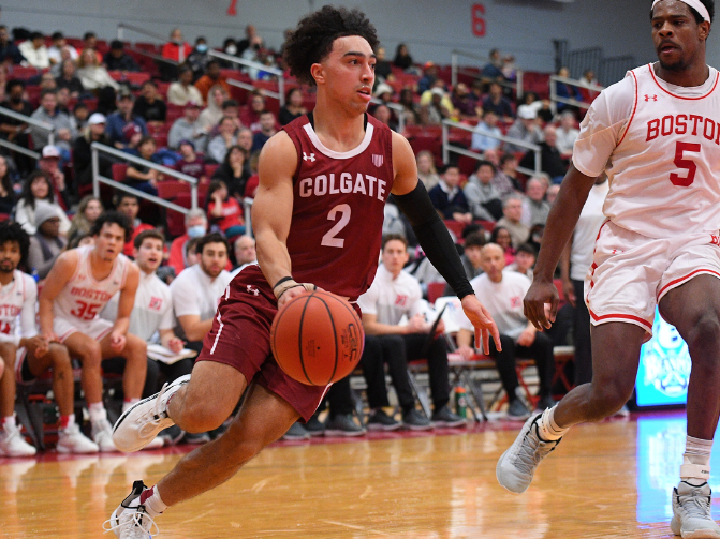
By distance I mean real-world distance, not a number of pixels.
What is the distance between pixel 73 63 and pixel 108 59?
1.84 meters

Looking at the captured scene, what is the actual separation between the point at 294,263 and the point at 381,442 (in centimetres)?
415

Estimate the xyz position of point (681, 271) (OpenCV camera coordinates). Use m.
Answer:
(1.22, 0.01, 3.76)

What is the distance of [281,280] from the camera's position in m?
3.23

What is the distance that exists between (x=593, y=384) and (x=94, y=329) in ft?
15.7

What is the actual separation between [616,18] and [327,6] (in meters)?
23.3

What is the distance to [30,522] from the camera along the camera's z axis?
13.9ft

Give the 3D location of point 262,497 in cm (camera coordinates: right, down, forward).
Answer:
(-49, 114, 492)

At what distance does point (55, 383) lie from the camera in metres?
7.16

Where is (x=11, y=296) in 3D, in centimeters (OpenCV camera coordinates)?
(-262, 20, 737)

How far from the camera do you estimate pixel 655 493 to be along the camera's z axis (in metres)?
4.70

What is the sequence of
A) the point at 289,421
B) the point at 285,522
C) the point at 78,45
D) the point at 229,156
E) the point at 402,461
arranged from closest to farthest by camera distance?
the point at 289,421 < the point at 285,522 < the point at 402,461 < the point at 229,156 < the point at 78,45

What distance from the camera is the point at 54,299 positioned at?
291 inches

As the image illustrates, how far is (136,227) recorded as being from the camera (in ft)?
35.4

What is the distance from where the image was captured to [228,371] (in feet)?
11.0

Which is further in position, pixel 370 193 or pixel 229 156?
pixel 229 156

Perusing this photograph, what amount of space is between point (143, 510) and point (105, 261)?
406 centimetres

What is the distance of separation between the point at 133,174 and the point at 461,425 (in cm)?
567

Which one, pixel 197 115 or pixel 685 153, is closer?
pixel 685 153

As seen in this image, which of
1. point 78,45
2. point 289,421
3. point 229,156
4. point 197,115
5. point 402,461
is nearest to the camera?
point 289,421

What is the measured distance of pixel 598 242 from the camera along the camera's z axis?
158 inches

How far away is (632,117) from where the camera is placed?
12.7 feet

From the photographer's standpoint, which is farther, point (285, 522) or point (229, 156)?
point (229, 156)
